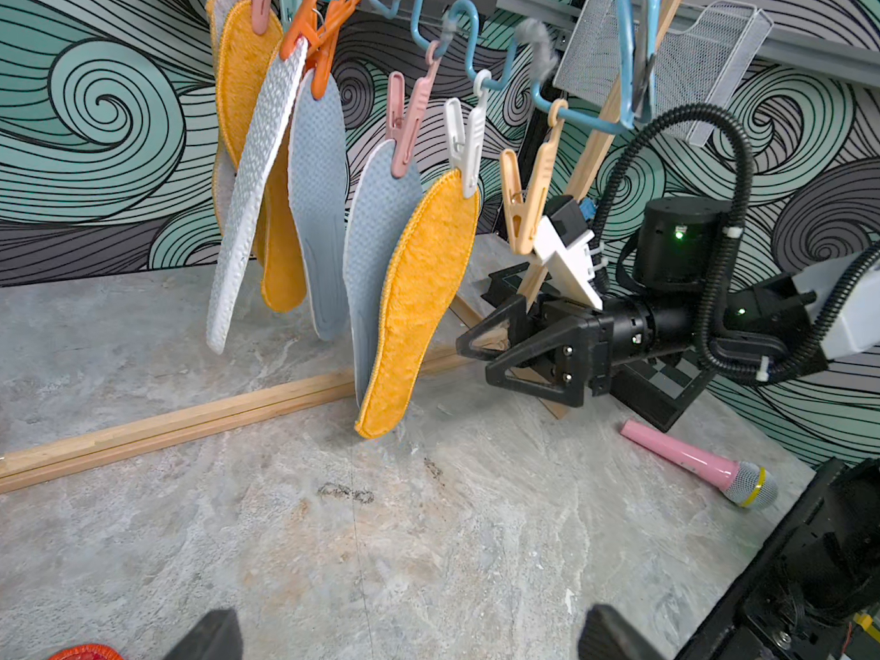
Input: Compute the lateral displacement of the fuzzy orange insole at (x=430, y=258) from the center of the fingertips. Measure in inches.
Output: Right: 0.7 in.
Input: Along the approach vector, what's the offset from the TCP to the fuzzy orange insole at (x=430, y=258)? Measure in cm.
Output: About 27.4 cm.
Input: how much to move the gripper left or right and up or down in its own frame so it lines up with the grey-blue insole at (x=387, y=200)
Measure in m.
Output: Left: 0.016 m, up: 0.055 m.
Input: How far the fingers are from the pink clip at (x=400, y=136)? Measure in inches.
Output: About 11.9 in.
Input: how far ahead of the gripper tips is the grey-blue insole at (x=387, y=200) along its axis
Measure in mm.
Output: About 293 mm.
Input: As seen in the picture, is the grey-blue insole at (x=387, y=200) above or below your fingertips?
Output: Above.
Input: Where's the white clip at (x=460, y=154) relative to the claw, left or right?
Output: Right.
